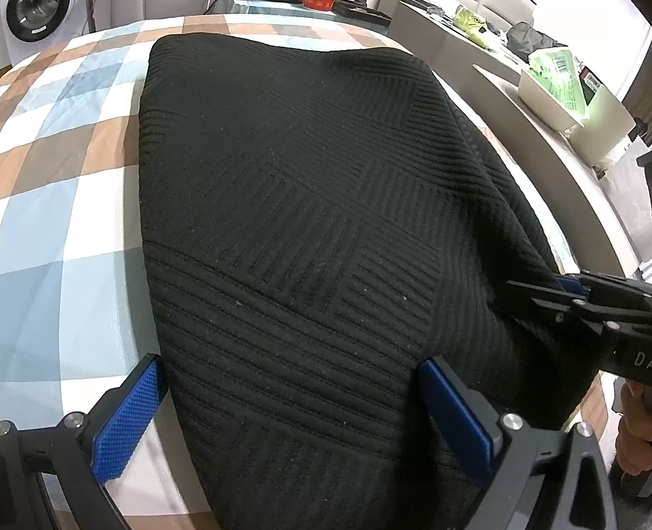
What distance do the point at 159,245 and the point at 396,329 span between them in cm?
10.7

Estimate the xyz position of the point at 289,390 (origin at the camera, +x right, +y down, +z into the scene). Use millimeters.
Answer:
(-12, 44, 99)

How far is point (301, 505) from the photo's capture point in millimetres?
82

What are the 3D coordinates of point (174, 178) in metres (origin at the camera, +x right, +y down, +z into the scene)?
(-0.072, -0.042, 0.127)

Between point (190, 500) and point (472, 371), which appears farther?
point (472, 371)

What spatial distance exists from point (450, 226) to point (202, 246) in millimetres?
149

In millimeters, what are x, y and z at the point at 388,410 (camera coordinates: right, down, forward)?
(26, 58, 110)

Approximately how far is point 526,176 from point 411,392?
0.355m

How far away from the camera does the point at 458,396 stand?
0.089 meters

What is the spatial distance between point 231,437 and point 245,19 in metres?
0.551

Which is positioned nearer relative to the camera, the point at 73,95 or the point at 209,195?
the point at 209,195

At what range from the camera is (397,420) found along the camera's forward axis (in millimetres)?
110

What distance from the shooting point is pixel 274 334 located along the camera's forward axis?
0.349 ft

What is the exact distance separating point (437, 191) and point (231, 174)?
0.444 ft

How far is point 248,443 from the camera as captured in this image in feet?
0.284

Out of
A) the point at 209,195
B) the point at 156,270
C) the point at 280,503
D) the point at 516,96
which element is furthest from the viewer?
the point at 516,96

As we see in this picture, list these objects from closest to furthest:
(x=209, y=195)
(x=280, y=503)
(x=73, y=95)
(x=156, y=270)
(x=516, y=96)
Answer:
(x=280, y=503)
(x=156, y=270)
(x=209, y=195)
(x=73, y=95)
(x=516, y=96)

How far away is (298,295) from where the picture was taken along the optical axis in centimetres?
11.8

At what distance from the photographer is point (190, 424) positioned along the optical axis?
84 mm

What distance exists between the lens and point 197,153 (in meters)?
0.140

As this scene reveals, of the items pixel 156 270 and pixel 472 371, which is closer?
pixel 156 270

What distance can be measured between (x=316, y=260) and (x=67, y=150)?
0.708 feet

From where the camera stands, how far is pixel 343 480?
93 mm
